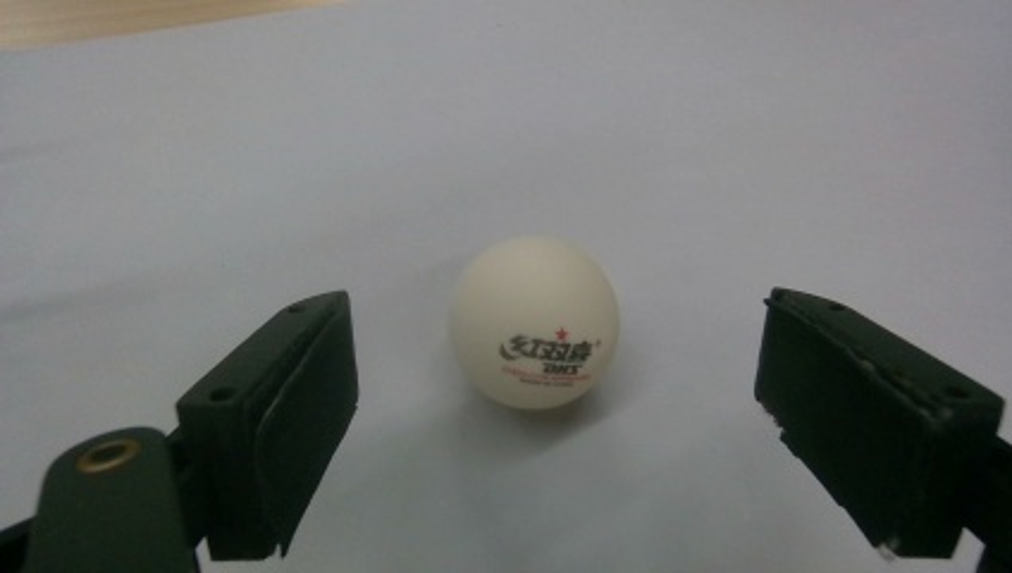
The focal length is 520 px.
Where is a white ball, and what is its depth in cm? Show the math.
Position in the image: (535, 304)
Edges: (534, 237), (534, 407)
Span in the image = 407 − 237 = 170 px
True span ≈ 3.7 cm
Distance = focal length × true span ÷ span in the image = 520 × 3.7 ÷ 170 = 11.3 cm
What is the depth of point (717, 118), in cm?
20.1
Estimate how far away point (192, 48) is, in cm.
19.8
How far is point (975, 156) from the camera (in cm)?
20.1
